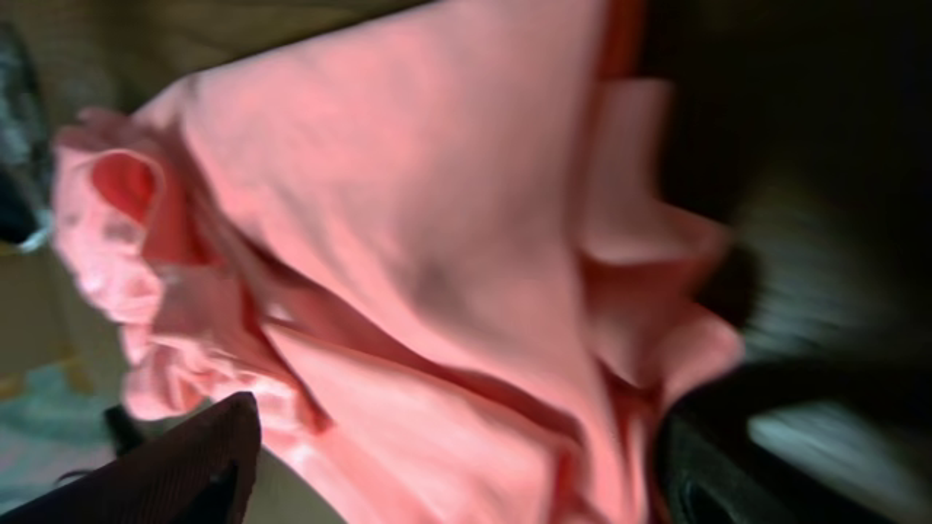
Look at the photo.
* **jaw alignment to the pink fabric at 360,245 (cm; count right and up as positive):** (-3, 2)
* **TCP to the pink fabric at 360,245 along tool axis (cm):** 5
